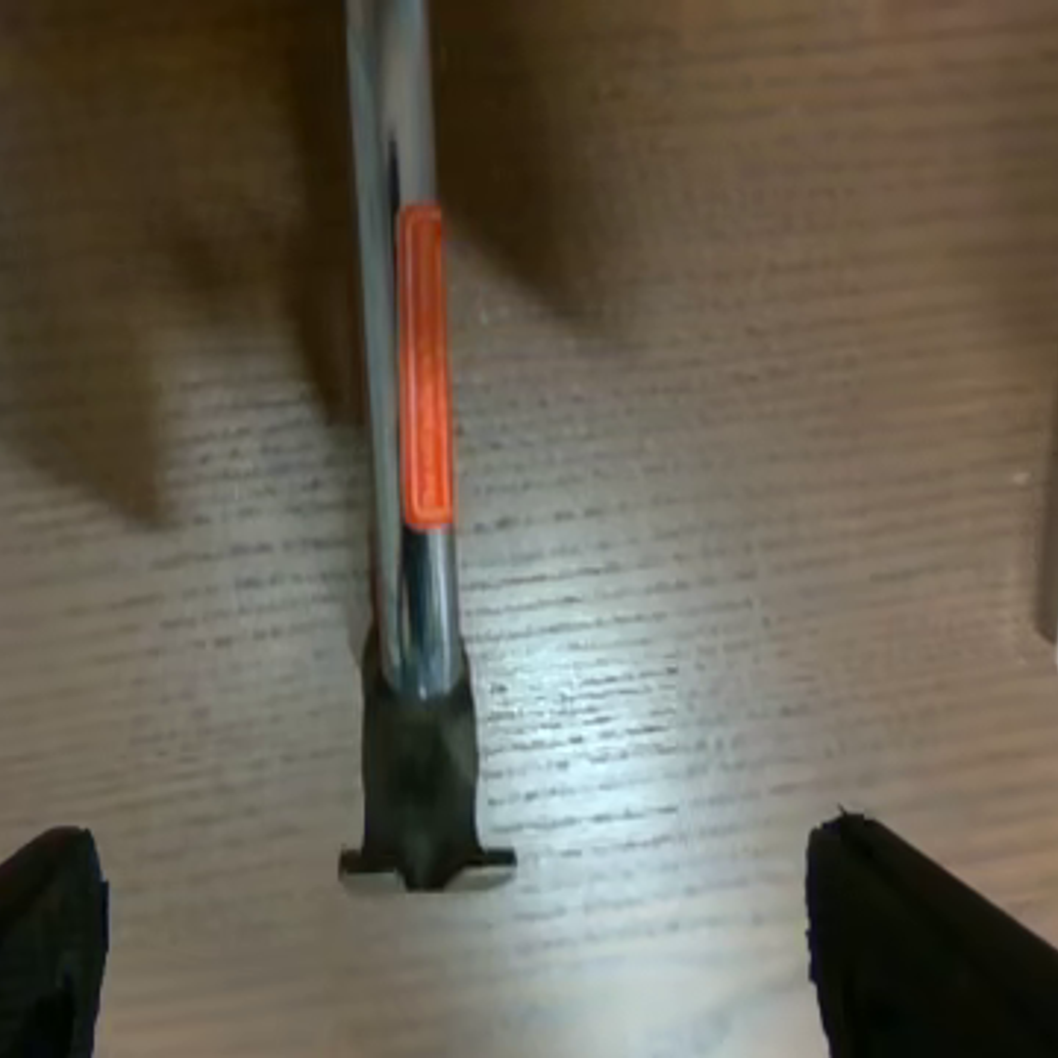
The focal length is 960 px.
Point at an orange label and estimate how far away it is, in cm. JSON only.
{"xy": [418, 221], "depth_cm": 9.8}
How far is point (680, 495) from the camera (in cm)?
14.7
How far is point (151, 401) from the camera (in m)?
0.129
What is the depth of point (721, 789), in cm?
17.2
